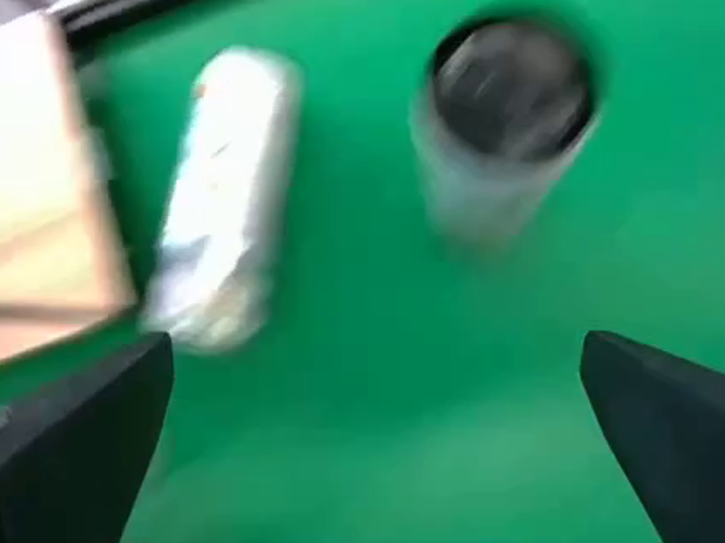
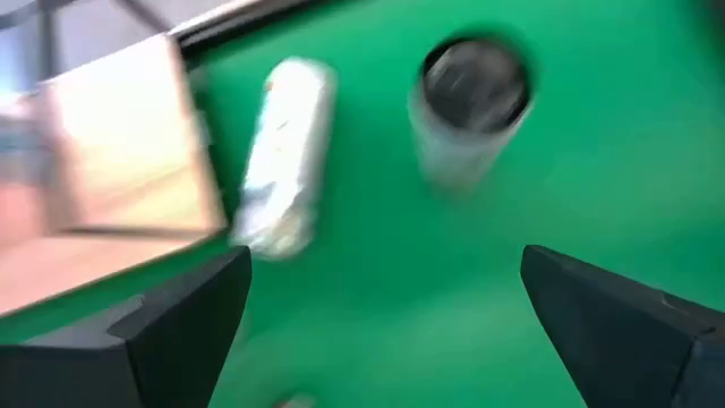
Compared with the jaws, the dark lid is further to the right in the image.
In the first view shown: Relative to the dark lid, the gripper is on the left.
